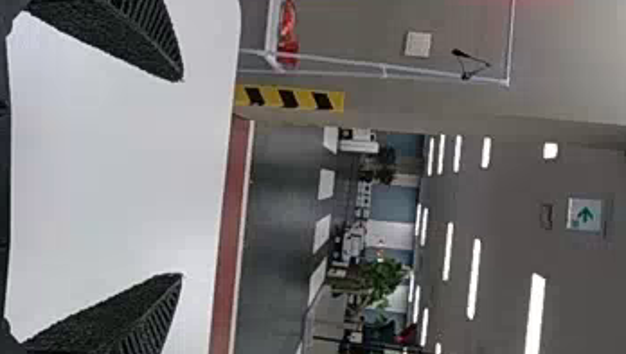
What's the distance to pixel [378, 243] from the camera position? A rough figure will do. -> 1281 centimetres.
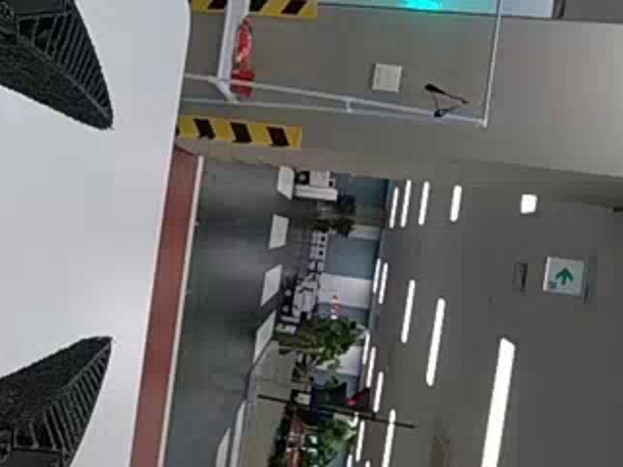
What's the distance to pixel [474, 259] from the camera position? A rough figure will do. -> 521 centimetres.
